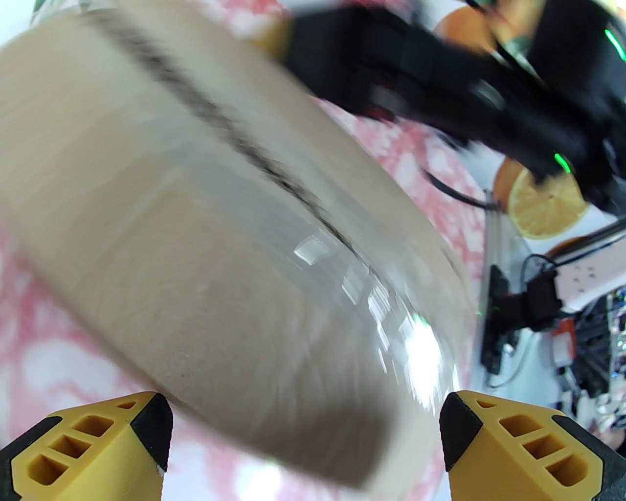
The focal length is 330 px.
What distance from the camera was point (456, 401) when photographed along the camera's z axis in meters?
0.083

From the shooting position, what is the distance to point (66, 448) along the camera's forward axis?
2.10 inches

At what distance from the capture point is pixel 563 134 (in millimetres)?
121

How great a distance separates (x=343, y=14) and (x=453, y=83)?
6.4 centimetres

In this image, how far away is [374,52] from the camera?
0.119 meters

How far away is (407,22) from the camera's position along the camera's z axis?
111 millimetres

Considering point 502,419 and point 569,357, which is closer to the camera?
point 502,419

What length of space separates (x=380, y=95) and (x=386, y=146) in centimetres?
35.0

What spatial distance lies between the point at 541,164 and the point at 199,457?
0.302 meters

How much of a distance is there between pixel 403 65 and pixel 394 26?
2.2 cm

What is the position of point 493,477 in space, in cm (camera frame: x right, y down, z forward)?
(4.6, 5.5, 5.4)

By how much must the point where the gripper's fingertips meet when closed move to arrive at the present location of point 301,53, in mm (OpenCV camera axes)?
(3, -144, 50)

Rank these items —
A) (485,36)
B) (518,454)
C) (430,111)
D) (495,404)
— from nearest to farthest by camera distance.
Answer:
(518,454) < (495,404) < (430,111) < (485,36)

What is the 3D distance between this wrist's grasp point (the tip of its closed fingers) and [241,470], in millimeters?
185

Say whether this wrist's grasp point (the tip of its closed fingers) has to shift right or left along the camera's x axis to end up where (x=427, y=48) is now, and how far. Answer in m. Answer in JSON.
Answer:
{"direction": "right", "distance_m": 0.066}

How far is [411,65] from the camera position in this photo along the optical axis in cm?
11.7

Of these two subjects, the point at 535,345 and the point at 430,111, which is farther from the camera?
the point at 535,345

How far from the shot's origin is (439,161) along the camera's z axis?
54.4cm

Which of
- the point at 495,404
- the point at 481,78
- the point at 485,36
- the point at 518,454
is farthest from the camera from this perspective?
the point at 485,36

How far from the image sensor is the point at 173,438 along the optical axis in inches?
7.87

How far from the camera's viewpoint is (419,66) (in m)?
0.133

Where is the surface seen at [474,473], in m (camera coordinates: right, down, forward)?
(0.046, 0.060, 0.064)

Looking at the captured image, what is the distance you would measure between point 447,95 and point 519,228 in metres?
0.725

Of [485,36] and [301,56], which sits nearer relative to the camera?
[301,56]

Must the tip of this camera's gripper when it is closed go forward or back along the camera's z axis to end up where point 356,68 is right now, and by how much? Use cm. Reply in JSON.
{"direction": "forward", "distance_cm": 4.5}

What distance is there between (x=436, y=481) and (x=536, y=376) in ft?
1.389

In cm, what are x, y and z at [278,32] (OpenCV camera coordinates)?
(-1.4, -11.3, 14.0)
